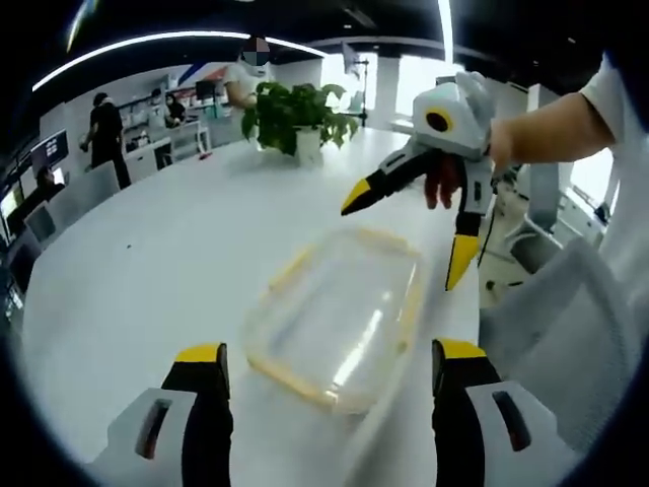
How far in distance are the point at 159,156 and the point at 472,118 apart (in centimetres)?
296.5

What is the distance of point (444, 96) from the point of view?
13.5 centimetres

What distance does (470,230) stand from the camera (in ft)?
0.55

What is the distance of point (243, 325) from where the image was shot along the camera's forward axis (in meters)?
0.21

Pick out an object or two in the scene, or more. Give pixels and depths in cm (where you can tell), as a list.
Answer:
- white table (172, 244): 31.6 cm
- potted green plant (297, 120): 56.2 cm
- clear plastic food container (340, 316)

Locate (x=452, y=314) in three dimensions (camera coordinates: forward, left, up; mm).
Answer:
(232, -155, -89)

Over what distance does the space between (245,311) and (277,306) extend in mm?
38

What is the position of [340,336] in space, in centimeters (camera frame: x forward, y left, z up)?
(21.2, -1.0, -9.7)

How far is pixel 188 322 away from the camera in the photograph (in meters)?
0.20

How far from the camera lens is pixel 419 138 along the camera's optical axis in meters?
0.20

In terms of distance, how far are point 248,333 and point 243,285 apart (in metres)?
0.07

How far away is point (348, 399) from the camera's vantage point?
156 mm

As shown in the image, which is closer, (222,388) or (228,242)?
(222,388)

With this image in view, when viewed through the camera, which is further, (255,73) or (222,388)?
(255,73)

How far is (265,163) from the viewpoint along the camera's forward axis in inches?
26.58

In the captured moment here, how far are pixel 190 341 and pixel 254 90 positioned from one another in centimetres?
154.5

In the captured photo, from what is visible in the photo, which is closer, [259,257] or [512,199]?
[259,257]

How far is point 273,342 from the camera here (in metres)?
0.20
